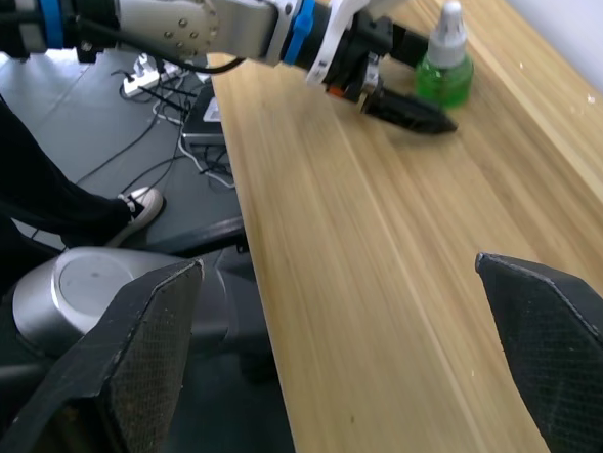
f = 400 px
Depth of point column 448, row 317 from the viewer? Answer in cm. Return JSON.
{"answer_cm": 26.9}
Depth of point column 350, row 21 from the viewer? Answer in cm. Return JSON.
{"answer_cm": 28.9}
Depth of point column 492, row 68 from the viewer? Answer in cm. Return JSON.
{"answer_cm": 36.7}
